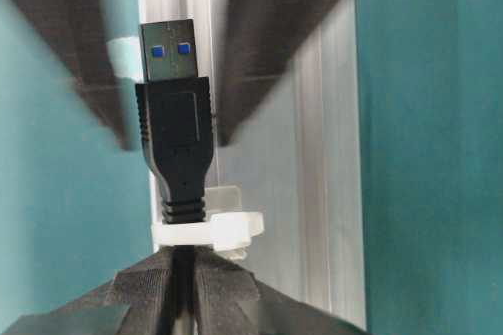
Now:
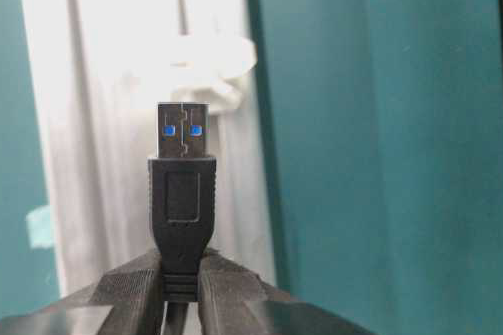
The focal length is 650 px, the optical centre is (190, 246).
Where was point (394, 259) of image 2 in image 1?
[472, 116]
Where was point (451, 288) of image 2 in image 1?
out of view
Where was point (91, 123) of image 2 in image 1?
out of view
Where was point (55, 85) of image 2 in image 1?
out of view
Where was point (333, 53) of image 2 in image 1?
out of view
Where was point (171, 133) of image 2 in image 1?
moved
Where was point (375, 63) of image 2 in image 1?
out of view
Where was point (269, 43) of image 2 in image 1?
out of view
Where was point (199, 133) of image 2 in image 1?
moved
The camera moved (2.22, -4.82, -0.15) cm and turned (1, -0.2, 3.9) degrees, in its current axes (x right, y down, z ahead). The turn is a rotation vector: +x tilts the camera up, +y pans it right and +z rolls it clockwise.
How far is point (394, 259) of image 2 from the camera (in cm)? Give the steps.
Match in image 1: (472, 116)
Lens distortion: small
With the camera's turn undone = (472, 116) rotated by (-1, 0.2, -3.9) degrees = (465, 109)
Disparity in y = 109 - 259 = -150 px
Pixels from centre = 109 - 246 = -137 px
Depth = (focal length · move down - pixels from centre · move ahead) / disparity = (650 · (-4.82) - (-137) · (-0.15)) / (-150) = (-3133 - 20.55) / (-150) = -3153.55 / (-150) = 21.0 cm
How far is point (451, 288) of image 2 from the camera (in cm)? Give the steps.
Match in image 1: out of view, so can't triangulate
Depth by eye ≈ 21.2 cm
